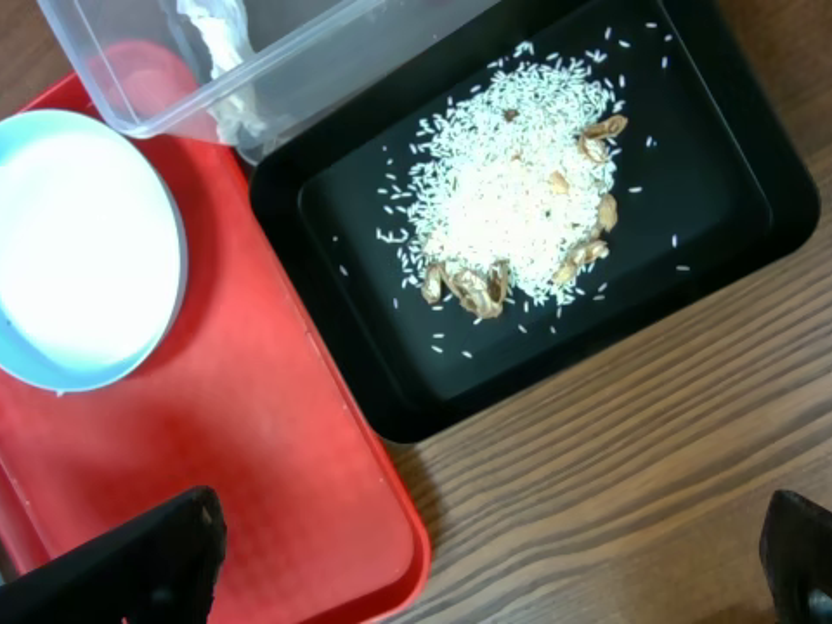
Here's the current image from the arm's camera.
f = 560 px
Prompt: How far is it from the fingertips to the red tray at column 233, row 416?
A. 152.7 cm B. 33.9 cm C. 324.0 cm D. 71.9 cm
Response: B

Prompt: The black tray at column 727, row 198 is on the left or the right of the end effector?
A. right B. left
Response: A

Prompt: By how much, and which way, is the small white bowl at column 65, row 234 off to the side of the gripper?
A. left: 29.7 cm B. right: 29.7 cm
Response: A

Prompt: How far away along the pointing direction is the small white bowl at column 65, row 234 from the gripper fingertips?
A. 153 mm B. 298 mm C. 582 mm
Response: B

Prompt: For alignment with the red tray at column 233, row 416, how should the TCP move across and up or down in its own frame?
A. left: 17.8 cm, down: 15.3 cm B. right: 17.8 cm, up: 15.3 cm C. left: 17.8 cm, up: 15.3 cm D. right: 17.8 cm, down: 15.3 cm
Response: A

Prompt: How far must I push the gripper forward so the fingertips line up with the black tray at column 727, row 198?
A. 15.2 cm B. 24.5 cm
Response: B

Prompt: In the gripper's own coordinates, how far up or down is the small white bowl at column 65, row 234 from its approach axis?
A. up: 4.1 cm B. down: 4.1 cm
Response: B

